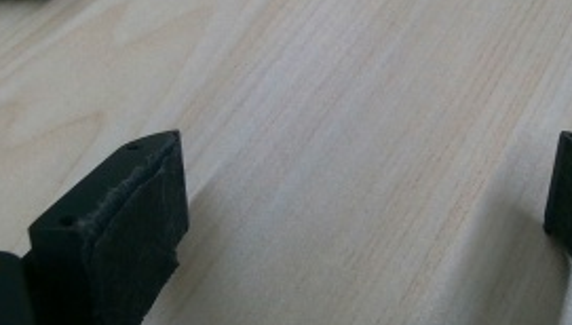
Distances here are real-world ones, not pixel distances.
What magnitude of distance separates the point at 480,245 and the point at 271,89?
0.211 ft

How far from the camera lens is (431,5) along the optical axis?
12.9 centimetres

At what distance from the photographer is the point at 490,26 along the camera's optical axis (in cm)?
12.4

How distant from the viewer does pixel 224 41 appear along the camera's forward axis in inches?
5.08

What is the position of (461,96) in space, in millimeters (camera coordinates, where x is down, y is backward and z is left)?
(-17, -116, -46)

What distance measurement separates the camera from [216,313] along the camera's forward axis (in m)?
0.101

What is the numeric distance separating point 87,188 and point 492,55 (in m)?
0.105

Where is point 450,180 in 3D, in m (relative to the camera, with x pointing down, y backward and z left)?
(0.004, -0.108, -0.040)

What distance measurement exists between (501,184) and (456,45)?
0.042m

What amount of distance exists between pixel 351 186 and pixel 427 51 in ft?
0.148

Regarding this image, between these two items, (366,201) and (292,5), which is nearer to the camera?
(366,201)

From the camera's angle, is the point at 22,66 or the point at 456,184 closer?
the point at 456,184

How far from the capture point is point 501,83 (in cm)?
11.7

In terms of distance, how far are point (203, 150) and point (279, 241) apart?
0.030 m

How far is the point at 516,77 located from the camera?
0.117m

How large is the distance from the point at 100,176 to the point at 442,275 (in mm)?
72

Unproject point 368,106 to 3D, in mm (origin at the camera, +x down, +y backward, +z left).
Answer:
(-15, -117, -22)

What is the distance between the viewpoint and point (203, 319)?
101mm

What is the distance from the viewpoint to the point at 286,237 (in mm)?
106

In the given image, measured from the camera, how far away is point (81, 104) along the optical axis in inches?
4.89
